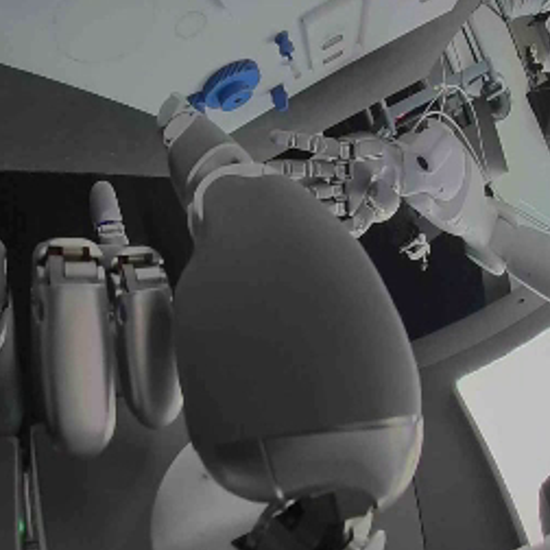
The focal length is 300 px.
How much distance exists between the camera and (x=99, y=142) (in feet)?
0.82

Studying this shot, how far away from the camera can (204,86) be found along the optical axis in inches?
9.72

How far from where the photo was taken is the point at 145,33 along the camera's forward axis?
0.14 metres

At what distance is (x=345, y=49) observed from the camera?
294 mm

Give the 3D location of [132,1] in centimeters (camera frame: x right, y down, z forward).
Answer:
(-7.0, -11.9, 11.5)

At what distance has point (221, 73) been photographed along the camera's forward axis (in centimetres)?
23.4

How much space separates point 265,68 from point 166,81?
0.366 feet

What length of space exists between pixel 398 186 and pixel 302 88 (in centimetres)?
16.7

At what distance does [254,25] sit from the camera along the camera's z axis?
0.20 meters

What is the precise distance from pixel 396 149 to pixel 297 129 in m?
0.27

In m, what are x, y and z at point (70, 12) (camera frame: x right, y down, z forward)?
(-0.097, -0.107, 0.097)

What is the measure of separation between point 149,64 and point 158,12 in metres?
0.05

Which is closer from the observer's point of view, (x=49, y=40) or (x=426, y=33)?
(x=49, y=40)

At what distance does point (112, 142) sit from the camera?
0.877 ft

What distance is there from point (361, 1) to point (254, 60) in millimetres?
114

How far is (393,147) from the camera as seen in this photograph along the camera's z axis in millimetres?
382

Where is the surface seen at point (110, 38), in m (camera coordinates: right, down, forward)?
(-0.092, -0.114, 0.130)

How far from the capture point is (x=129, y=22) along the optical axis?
0.13 metres

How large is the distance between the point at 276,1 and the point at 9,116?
213 millimetres
